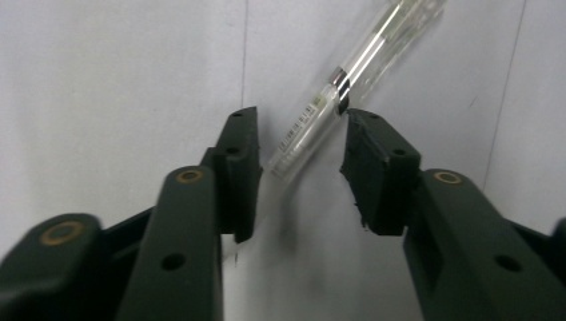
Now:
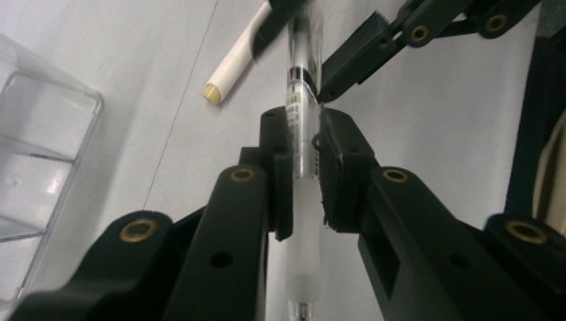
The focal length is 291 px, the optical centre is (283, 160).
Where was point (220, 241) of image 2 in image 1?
on the gripper
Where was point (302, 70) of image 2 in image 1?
moved
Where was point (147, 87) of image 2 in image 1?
out of view
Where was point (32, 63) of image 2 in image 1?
out of view
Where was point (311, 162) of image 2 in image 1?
moved
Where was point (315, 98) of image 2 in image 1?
moved
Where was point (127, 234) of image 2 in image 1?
on the gripper
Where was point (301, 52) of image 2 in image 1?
moved
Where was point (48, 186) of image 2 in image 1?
out of view
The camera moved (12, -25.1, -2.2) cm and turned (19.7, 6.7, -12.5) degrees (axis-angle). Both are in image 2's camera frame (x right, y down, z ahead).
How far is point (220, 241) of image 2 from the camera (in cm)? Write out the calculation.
Same point in image 1: it moves with the camera, so can't triangulate
Estimated depth: about 5.9 cm
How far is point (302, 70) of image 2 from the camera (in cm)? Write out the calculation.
Same point in image 1: it moved, so can't triangulate
Estimated depth: about 9.3 cm
